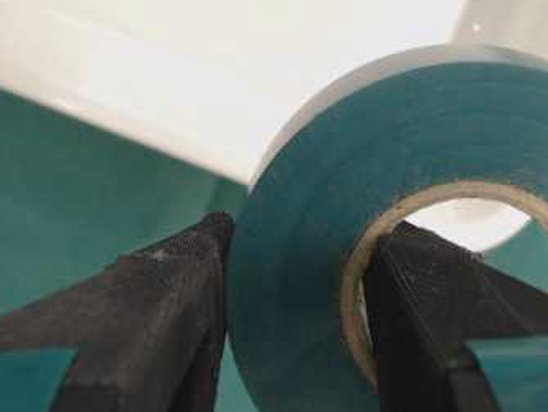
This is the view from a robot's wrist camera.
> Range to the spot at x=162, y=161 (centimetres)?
~35.7 cm.
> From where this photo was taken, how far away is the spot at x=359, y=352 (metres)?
~0.150 m.
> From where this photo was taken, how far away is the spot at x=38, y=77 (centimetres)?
~31.5 cm.
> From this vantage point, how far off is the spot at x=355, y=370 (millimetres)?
~152 mm.
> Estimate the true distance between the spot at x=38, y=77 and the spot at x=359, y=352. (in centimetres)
~19.4 cm.
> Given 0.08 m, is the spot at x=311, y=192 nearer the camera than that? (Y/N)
N.
